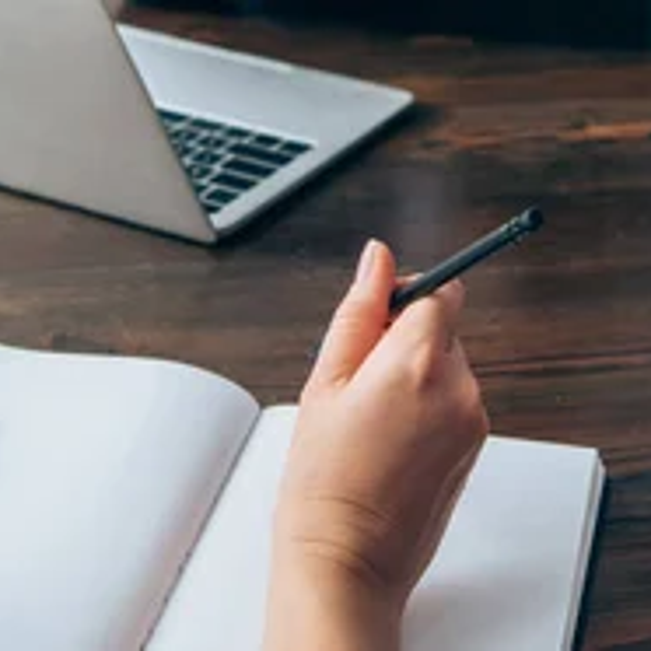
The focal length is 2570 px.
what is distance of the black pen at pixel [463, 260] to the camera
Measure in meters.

~1.122 meters

